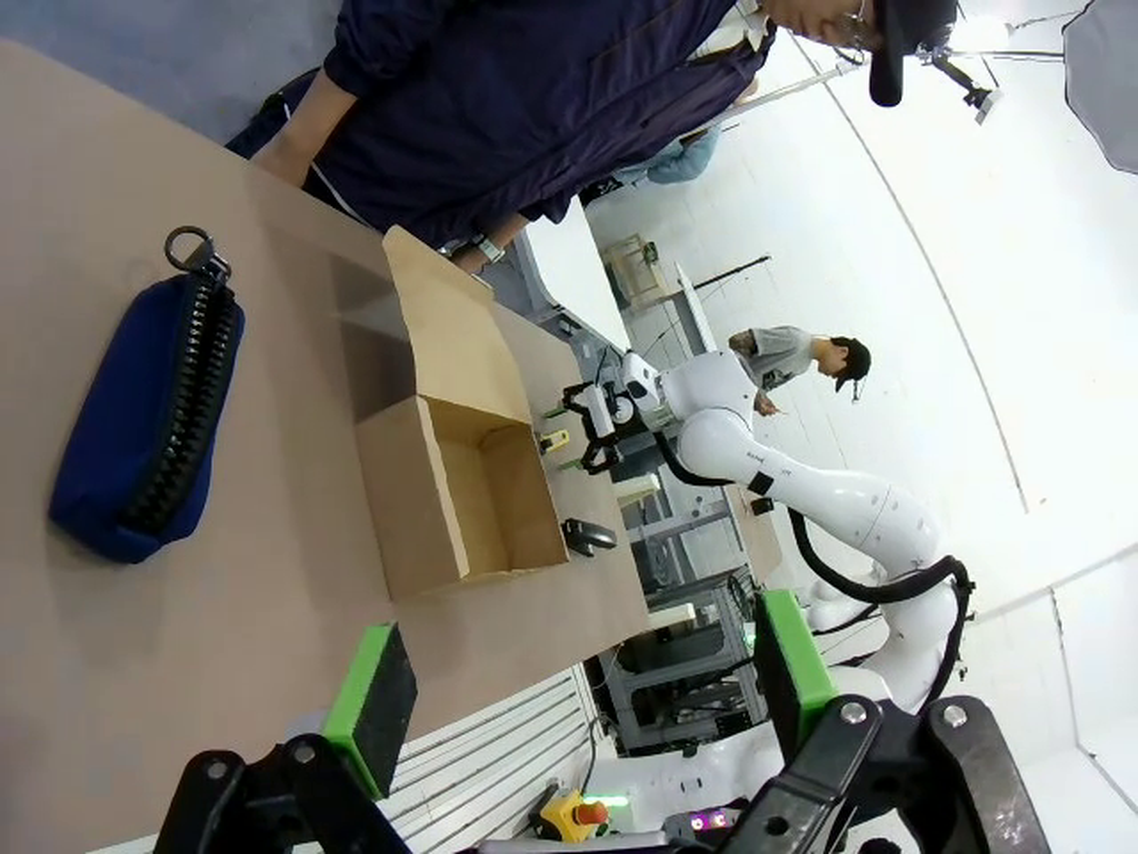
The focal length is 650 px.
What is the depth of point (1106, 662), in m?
2.826
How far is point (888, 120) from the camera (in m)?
3.785
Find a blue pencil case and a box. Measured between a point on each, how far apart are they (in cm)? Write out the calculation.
Blue pencil case: pixel (132, 481), depth ≈ 32.6 cm
Box: pixel (484, 454), depth ≈ 84.6 cm
Difference in the image plane ≈ 15.0 cm
Depth difference = 84.6 − 32.6 = 52.0 cm
Total distance = √(difference in the image plane² + depth difference²) = √(15.0² + 52.0²) = 54.1 cm
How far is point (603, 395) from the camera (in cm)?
94.4
